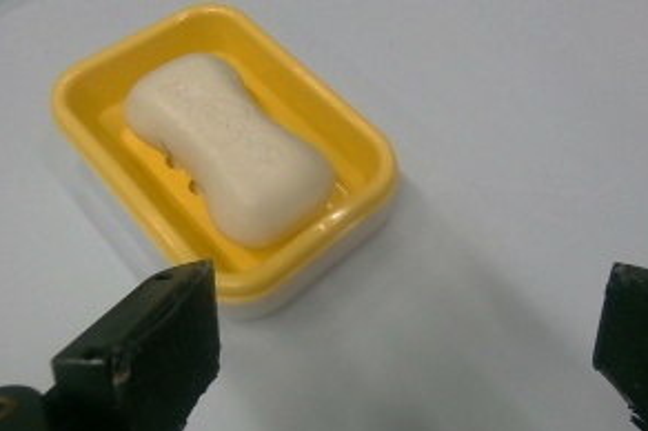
I need the width of the yellow soap dish seen at <262, 274>.
Answer: Probably around 9.2 centimeters.
